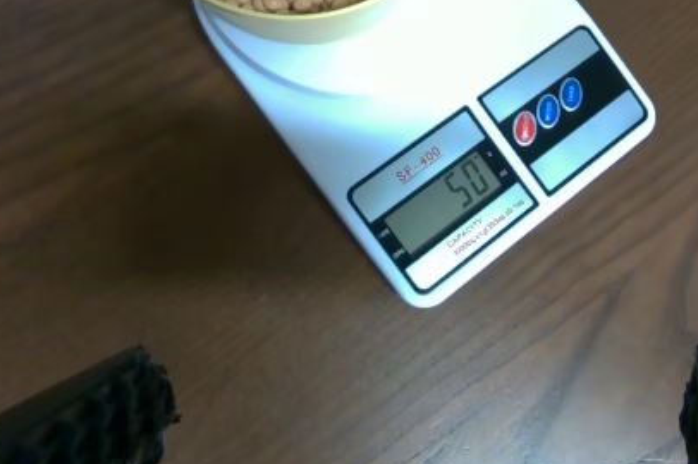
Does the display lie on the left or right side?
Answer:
Right.
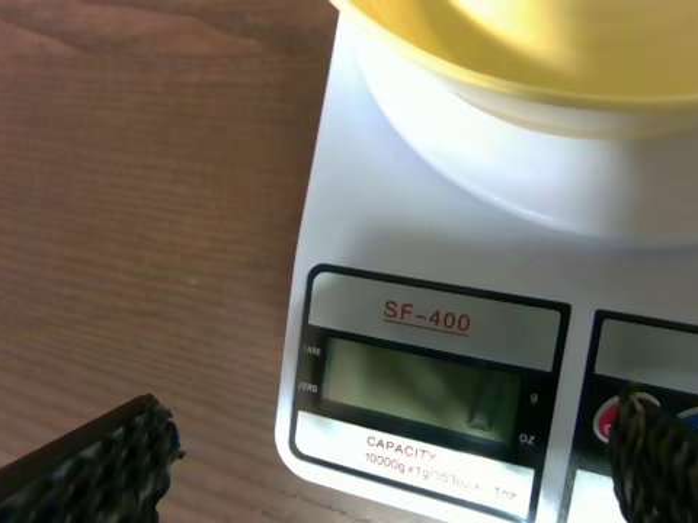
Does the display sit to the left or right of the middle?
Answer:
Right.
